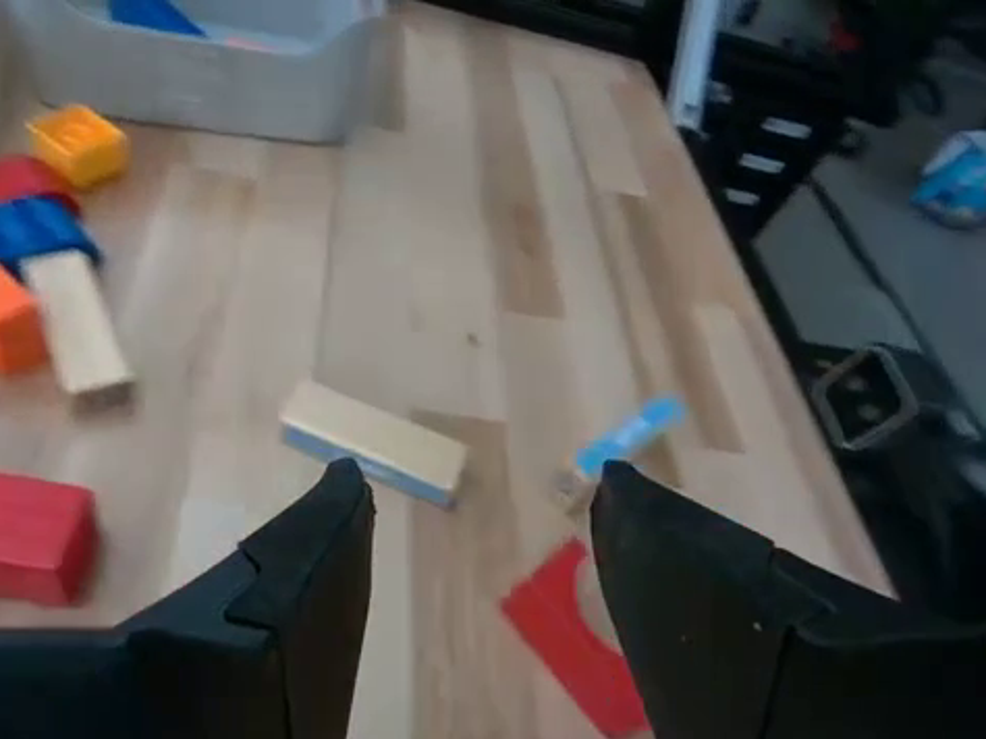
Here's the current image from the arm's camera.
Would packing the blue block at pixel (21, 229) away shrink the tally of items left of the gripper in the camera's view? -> Yes.
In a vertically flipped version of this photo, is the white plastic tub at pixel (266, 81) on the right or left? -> Left.
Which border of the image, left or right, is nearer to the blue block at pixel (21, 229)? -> Left.
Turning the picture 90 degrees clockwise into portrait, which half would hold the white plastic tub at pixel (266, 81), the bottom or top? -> Top.
